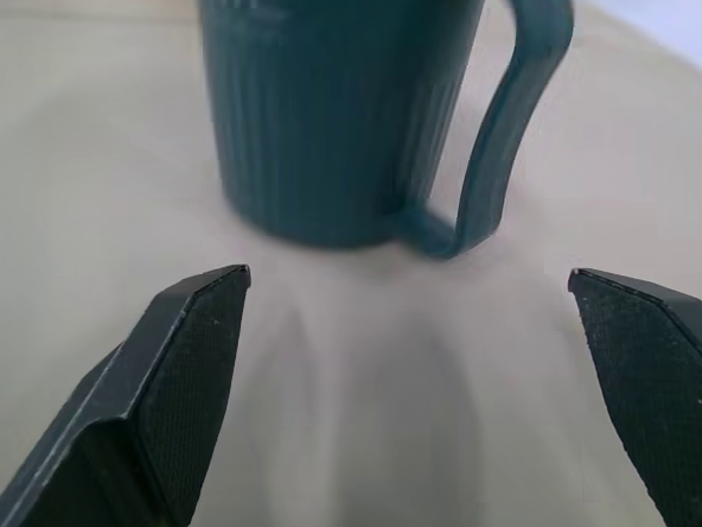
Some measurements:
Are the camera and the surface at <496, 423> separated by more than 20 cm?
No

What's the spatial distance between the surface at <238, 80> and the surface at <496, 423>, in centimeters?
10.8

From the camera's viewpoint, is the surface at <294, 148> closer in than the surface at <613, 368>?
No

Of the surface at <365, 343> and the surface at <385, 220>, is the latter farther from the camera?
Yes

What is the depth value of the surface at <238, 80>, in centimeters?
12.1

Next, the distance between the surface at <613, 368> and the surface at <385, 220>. (Unit: centimeters)
8.3

please estimate depth for the surface at <282, 243>
(Unit: centimeters)
15.0

